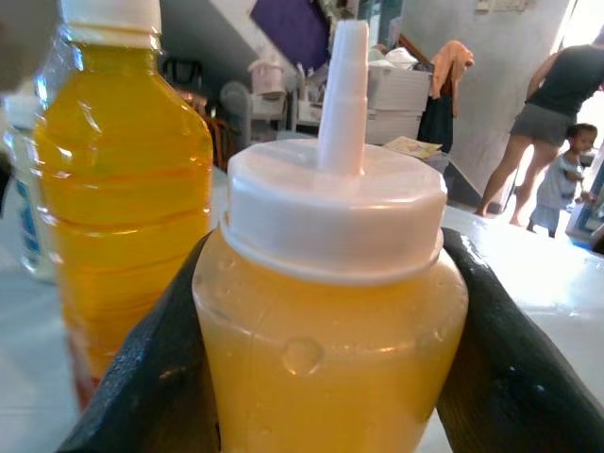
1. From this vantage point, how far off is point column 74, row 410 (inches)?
7.8 inches.
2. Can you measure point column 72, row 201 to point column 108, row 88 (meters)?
0.038 meters.
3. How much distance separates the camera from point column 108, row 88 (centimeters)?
12.4 centimeters.
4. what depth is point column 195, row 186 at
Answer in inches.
5.5 inches.
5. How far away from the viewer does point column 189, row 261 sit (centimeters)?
7.0 centimeters.
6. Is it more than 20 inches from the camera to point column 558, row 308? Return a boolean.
False
